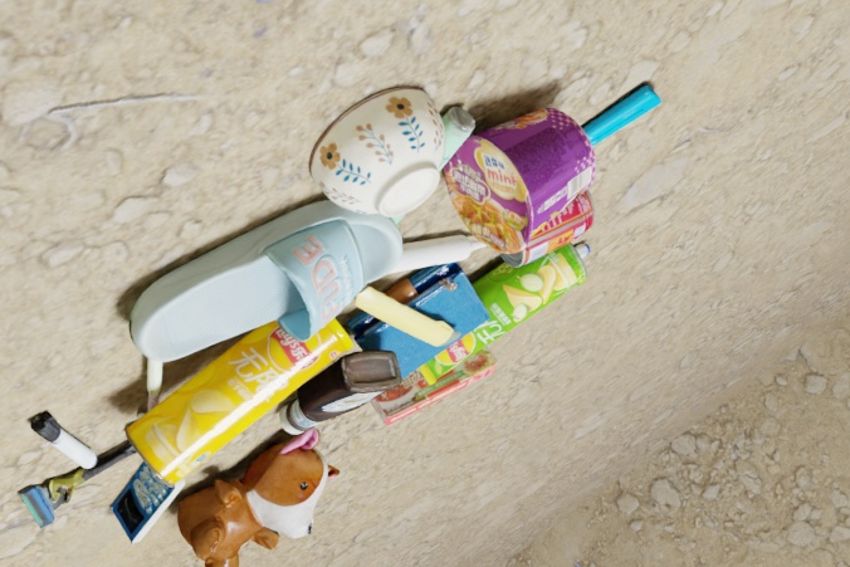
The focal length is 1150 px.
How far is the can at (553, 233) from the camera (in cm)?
116.1
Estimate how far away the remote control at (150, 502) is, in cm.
122.4
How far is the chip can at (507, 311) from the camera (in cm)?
128.2
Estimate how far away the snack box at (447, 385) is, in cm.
133.3
